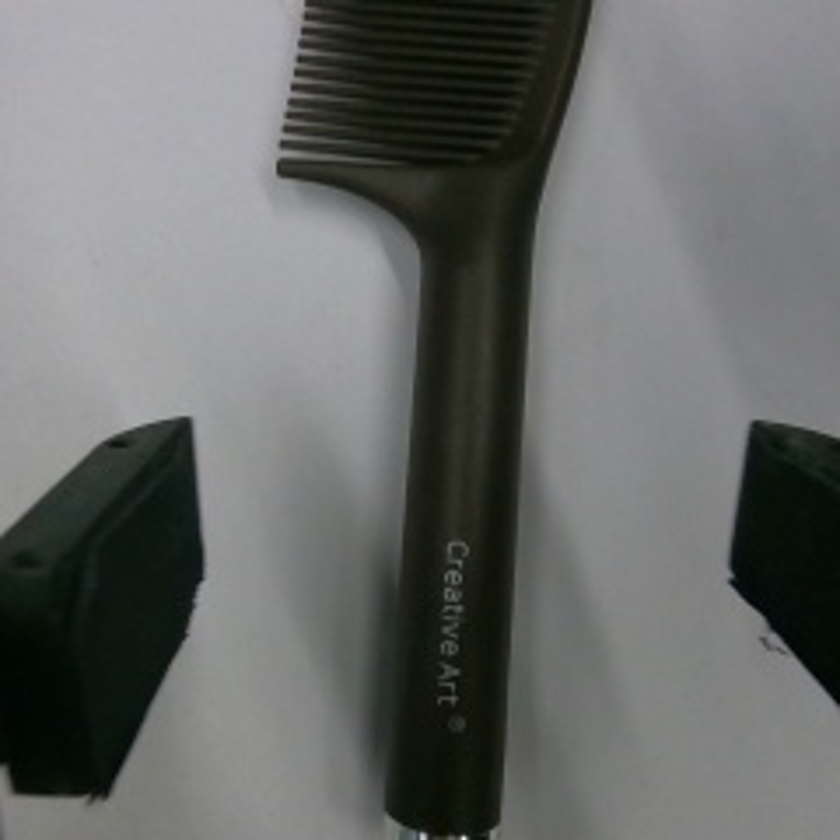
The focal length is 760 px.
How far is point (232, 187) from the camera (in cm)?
13.6
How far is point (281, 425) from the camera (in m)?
0.135
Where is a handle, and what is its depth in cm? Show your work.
Pixel: (446, 775)
Opposite edges: (407, 530), (511, 536)
Apparent span = √((511 - 407)² + (536 - 530)²) = 104 px
True span ≈ 1.6 cm
Distance = focal length × true span / apparent span = 760 × 1.6 / 104 = 11.7 cm
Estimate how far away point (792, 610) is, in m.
0.086
